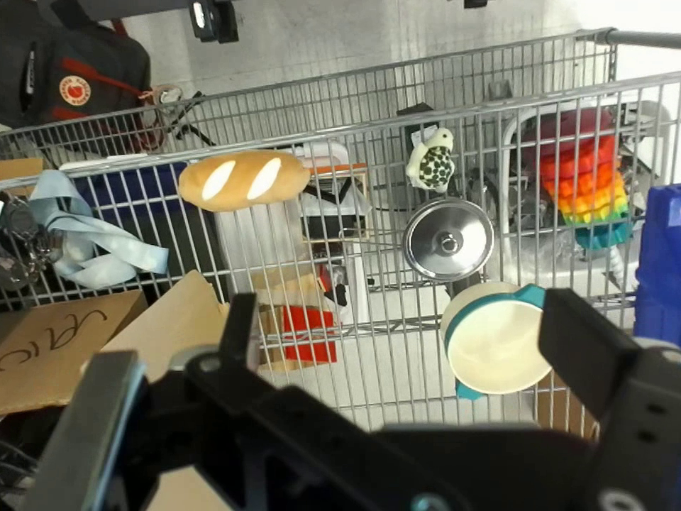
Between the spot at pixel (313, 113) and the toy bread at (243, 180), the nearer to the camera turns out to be the toy bread at (243, 180).
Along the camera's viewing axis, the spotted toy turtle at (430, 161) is 56.0 centimeters out.
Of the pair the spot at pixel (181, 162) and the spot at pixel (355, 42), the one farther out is the spot at pixel (355, 42).
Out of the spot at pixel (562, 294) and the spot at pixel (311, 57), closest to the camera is the spot at pixel (562, 294).
